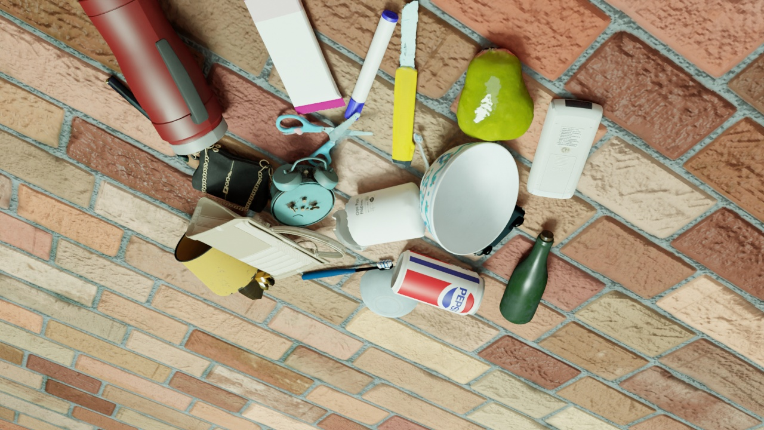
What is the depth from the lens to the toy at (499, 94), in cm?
62.5
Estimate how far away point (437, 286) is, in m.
0.810
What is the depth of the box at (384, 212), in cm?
77.0
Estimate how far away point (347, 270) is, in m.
0.894
